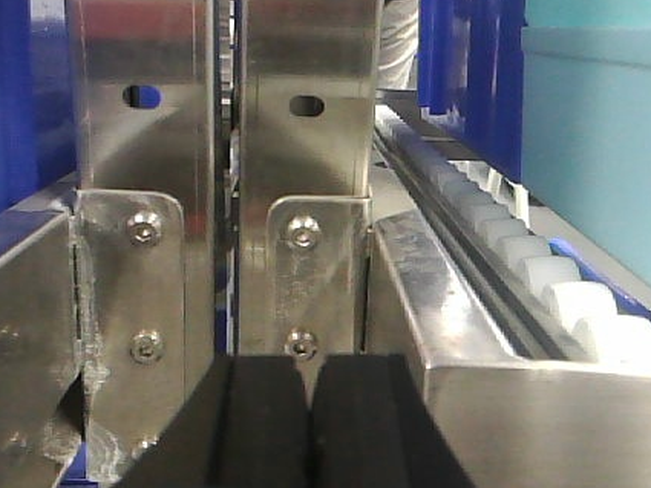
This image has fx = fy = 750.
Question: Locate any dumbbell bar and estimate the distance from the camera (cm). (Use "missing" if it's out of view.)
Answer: missing

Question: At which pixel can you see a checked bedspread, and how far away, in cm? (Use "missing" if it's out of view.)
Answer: missing

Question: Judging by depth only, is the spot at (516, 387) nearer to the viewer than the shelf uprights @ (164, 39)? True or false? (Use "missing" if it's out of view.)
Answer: True.

